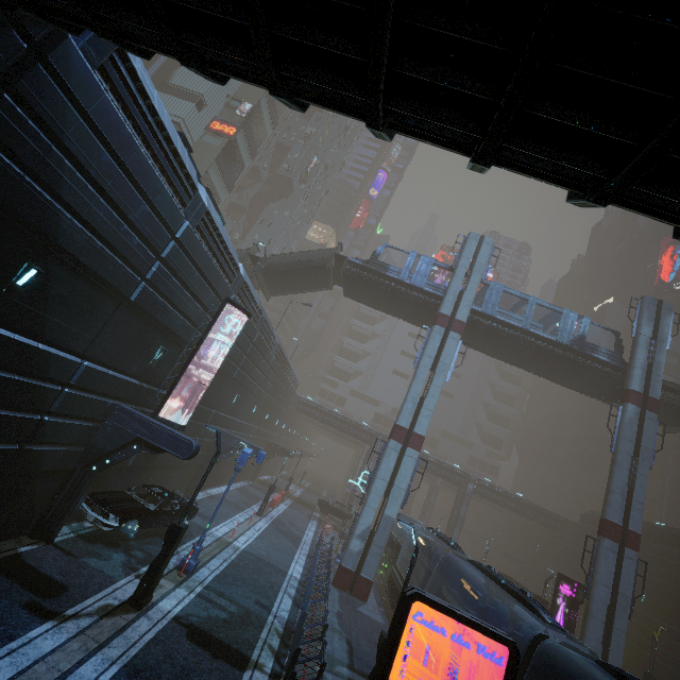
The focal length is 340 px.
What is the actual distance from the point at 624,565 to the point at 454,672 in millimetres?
16382

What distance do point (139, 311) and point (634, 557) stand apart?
29.9 meters

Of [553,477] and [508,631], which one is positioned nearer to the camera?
[508,631]

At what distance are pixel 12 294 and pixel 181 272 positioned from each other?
571cm

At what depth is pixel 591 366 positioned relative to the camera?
84.9 ft

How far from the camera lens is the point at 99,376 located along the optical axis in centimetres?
1165

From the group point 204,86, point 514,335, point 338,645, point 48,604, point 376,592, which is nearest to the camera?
point 48,604

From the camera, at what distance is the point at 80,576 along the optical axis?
1079 centimetres

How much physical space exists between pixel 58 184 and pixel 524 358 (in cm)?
3057

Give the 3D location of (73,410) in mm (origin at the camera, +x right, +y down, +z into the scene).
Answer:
(-8770, 2328, 11203)

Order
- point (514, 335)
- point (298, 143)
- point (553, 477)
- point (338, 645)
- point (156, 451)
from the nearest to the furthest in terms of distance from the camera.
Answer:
1. point (156, 451)
2. point (338, 645)
3. point (514, 335)
4. point (298, 143)
5. point (553, 477)

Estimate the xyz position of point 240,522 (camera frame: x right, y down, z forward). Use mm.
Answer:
(-6907, 12670, 23641)

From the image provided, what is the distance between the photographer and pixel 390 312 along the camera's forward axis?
31.6 m

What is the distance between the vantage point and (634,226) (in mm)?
79562

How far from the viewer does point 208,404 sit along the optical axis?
21469mm

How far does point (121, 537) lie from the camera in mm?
14289

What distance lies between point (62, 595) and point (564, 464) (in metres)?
86.8

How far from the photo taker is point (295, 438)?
64.9 m

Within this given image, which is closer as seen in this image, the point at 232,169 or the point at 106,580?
the point at 106,580

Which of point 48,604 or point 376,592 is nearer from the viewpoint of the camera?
point 48,604

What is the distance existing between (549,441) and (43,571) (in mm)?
88661

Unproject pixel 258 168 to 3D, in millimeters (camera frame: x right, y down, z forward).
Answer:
(-13320, -28121, 55719)

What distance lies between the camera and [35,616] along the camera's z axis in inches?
338
